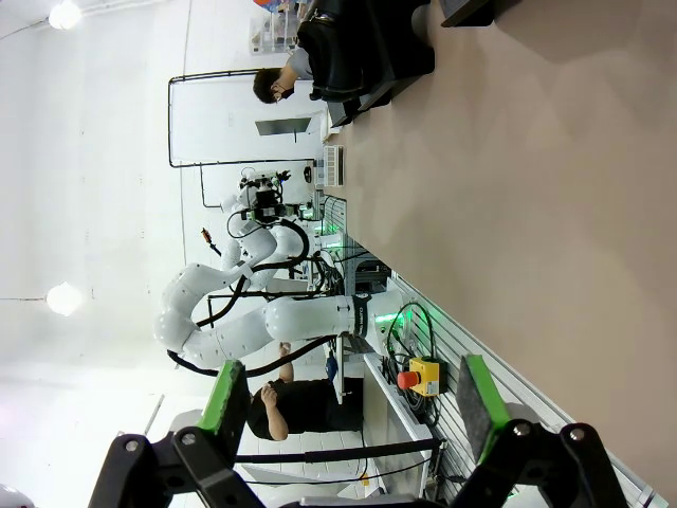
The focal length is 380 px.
<question>Pixel column 568, row 377 and pixel column 93, row 121: which is further from the camera? Answer in a sentence.</question>
<answer>The more distant is pixel column 93, row 121.</answer>
<question>Pixel column 579, row 127 and pixel column 152, row 379: which is further from the camera? Answer in a sentence.</question>
<answer>The more distant is pixel column 152, row 379.</answer>
<question>Pixel column 405, row 350 and pixel column 151, row 109: which is further from the camera? Answer in a sentence.</question>
<answer>The more distant is pixel column 151, row 109.</answer>
<question>What's the depth to pixel column 271, row 150? Answer in a sentence.</question>
<answer>That's 14.0 feet.</answer>
<question>how far pixel column 151, row 109 from pixel column 271, row 150
Answer in a sentence.</question>
<answer>That's roughly 6.7 feet.</answer>
